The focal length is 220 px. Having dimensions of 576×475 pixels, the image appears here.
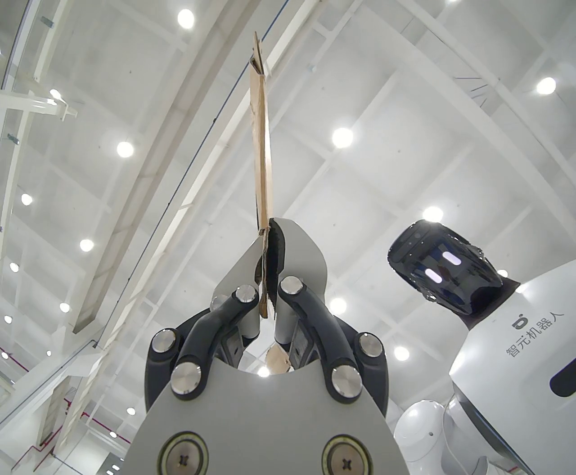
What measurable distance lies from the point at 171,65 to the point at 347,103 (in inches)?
109.11

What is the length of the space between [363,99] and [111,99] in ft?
13.276

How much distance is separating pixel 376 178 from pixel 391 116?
0.993 metres

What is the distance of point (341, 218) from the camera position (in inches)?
155.23

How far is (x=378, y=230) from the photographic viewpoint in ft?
12.677

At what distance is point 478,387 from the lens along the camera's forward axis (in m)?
0.269

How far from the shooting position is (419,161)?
130.94 inches

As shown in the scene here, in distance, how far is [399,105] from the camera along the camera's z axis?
3.141 meters

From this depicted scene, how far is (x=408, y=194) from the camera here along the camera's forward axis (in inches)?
139.14

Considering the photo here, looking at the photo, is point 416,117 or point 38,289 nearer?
point 416,117

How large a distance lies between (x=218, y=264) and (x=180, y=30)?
157.74 inches

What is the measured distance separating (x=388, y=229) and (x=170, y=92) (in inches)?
165.76

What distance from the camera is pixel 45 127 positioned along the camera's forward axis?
11.491ft

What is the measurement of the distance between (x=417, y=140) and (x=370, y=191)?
1.072 meters

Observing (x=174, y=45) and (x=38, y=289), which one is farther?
(x=38, y=289)

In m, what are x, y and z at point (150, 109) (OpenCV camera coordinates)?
(-1.966, -1.937, 3.298)

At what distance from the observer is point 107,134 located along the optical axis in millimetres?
3468

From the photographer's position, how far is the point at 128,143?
3.463m

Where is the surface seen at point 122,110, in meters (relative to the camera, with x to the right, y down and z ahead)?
(-2.460, -1.963, 3.343)

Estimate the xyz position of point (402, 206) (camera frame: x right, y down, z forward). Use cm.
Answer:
(224.2, -42.5, 361.0)
